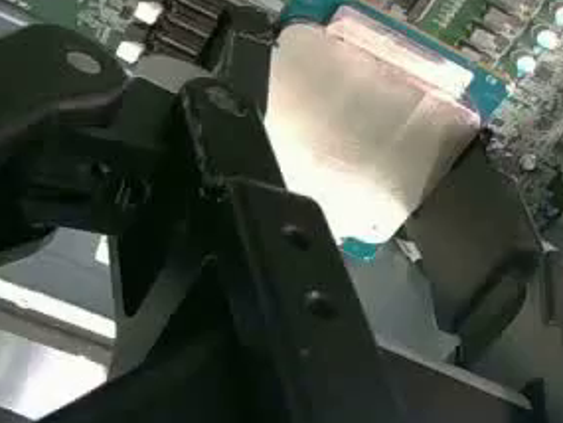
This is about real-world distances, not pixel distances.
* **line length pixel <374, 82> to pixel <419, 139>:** 0.015 m
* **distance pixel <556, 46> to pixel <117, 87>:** 0.272 m
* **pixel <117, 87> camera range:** 0.103 m
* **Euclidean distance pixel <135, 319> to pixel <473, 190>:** 0.069 m
